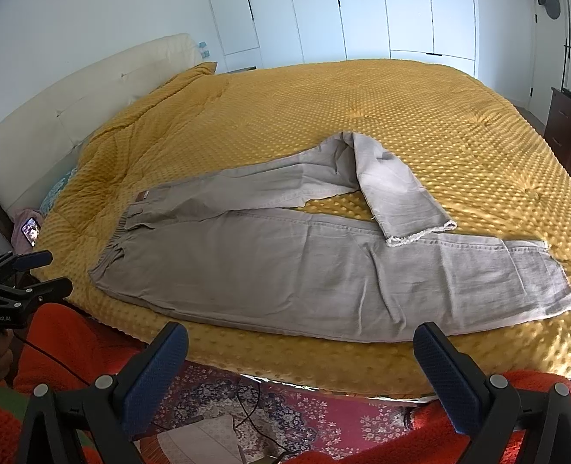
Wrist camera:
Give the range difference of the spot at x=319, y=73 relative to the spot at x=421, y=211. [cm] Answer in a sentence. Compared with the spot at x=421, y=211, the spot at x=319, y=73 is farther from the lens by 90 cm.
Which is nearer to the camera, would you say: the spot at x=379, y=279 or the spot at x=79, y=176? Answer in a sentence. Of the spot at x=379, y=279 and the spot at x=79, y=176, the shallower in depth is the spot at x=379, y=279.
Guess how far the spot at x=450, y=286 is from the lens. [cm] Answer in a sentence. The spot at x=450, y=286 is at a depth of 30 cm.
